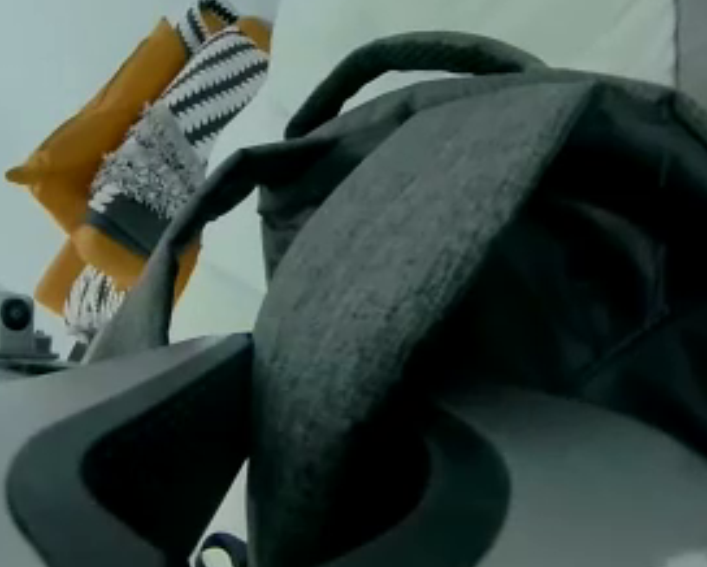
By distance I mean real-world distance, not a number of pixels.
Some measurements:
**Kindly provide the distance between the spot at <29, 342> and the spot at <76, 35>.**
1285mm

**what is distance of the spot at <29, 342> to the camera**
177mm

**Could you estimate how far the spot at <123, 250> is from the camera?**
537mm

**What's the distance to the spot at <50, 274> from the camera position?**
1644mm

